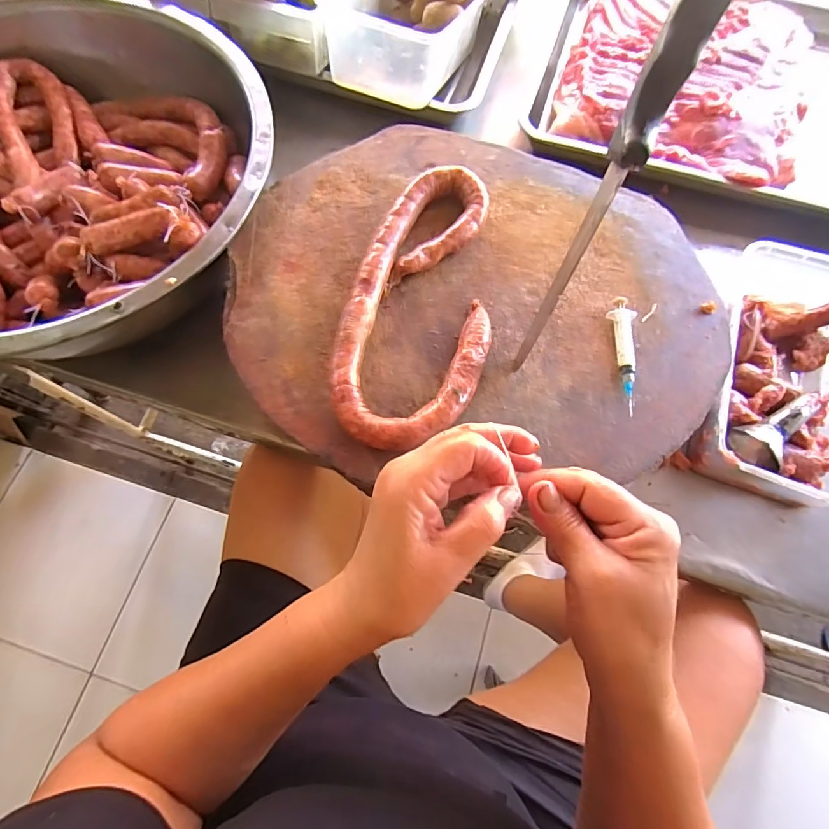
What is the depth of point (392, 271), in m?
0.393
